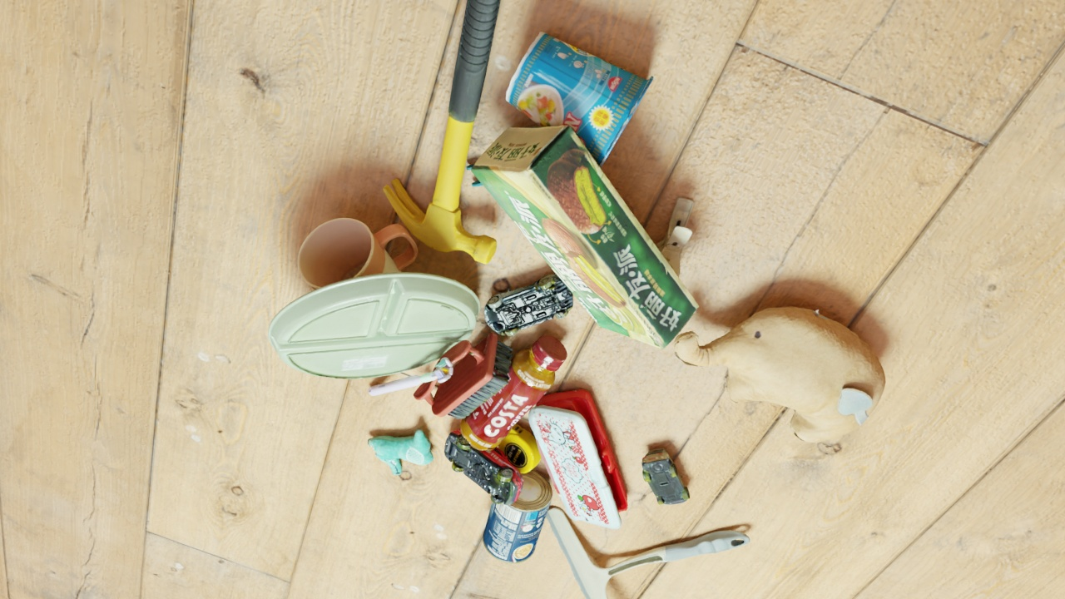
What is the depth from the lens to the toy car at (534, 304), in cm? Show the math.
Edges: (485, 321), (570, 291)
Real size across the line of sight ≈ 10.2 cm
Apparent size = √((570 − 485)² + (321 − 291)²) = 90 px
Focal length ≈ 760 px
Distance = focal length × real size ÷ apparent size = 760 × 10.2 ÷ 90 = 86.1 cm
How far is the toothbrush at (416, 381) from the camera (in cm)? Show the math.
Edges: (371, 396), (451, 364)
Real size across the line of sight ≈ 10.3 cm
Apparent size = √((451 − 371)² + (396 − 364)²) = 86 px
Distance = focal length × real size ÷ apparent size = 760 × 10.3 ÷ 86 = 91.0 cm
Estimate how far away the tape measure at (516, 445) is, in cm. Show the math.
Edges: (508, 432), (537, 465)
Real size across the line of sight ≈ 5.6 cm
Apparent size = √((537 − 508)² + (465 − 432)²) = 44 px
Distance = focal length × real size ÷ apparent size = 760 × 5.6 ÷ 44 = 96.7 cm
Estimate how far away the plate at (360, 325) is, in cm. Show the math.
Edges: (272, 345), (479, 304)
Real size across the line of sight ≈ 23.2 cm
Apparent size = √((479 − 272)² + (345 − 304)²) = 211 px
Distance = focal length × real size ÷ apparent size = 760 × 23.2 ÷ 211 = 83.6 cm
